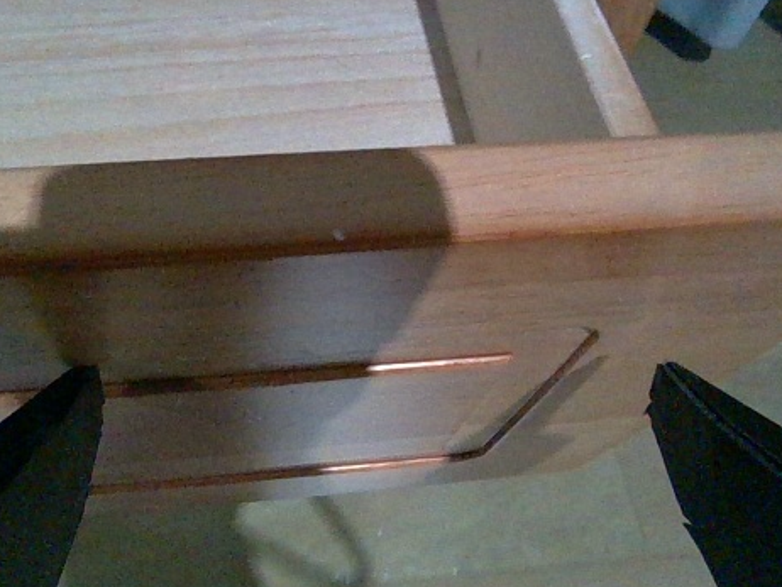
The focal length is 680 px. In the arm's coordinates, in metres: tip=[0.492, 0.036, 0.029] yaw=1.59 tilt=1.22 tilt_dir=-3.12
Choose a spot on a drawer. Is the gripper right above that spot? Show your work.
Drawer: pixel (246, 110)
Spot straight below the gripper: (369, 387)
Offset right in the image ≈ -0.033 m
Offset up in the image ≈ 0.130 m
Image right, in the arm's axes = (cos(yaw), sin(yaw)) = (cos(1.59), sin(1.59)) = (-0.019, 1.000)
Image up, in the arm's axes = (-sin(yaw), cos(yaw)) = (-1.000, -0.019)
Move = offset right * image right + offset up * image up = -0.033 * (-0.019, 1.000) + 0.130 * (-1.000, -0.019) = (-0.129, -0.035) m
Goal = tip + move = (0.492, 0.036) + (-0.129, -0.035) = (0.363, 0.001) m
Length of the move = sqrt((-0.129)^2 + (-0.035)^2) = 0.134 m
Lined up (within 0.02 m)? 0.134 >= 0.02, so no
